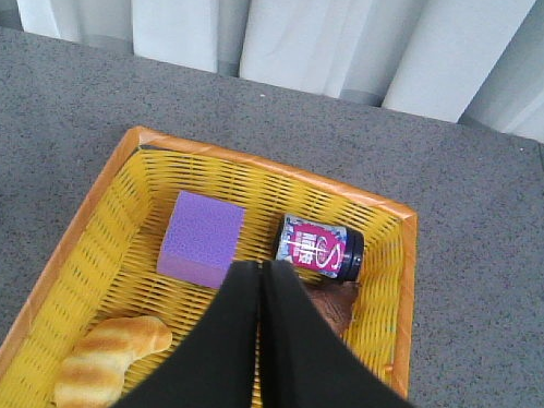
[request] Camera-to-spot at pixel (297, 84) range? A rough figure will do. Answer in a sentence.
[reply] I'd say 65 cm.
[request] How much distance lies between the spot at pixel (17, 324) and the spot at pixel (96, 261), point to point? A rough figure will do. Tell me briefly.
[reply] Estimated: 8 cm.
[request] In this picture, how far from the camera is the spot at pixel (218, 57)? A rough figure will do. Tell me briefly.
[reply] Estimated at 64 cm.
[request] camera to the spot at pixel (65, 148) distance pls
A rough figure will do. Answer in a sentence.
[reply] It's roughly 55 cm from the lens.
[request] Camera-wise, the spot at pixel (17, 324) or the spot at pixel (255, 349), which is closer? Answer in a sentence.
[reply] That would be the spot at pixel (255, 349).
